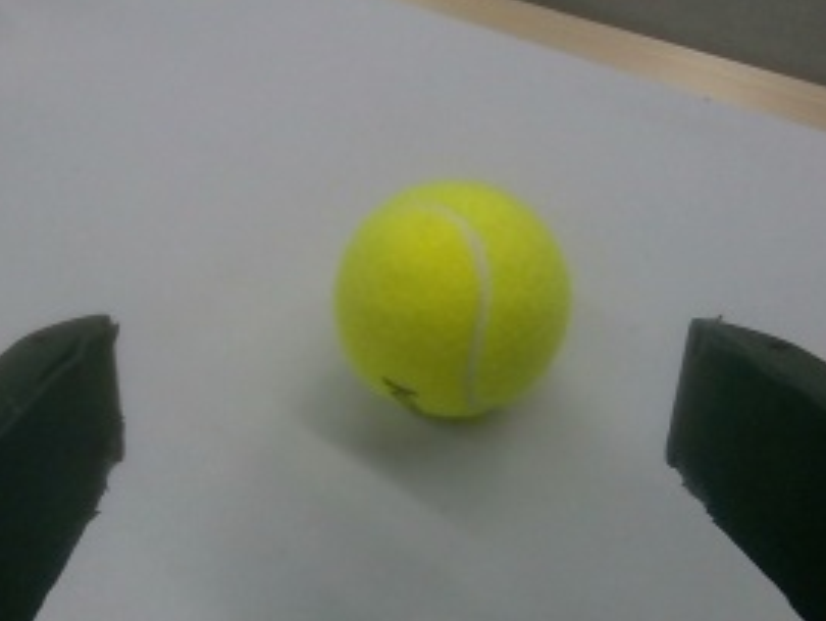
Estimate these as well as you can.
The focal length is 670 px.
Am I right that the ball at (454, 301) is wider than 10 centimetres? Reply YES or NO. NO
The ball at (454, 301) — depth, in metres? 0.167
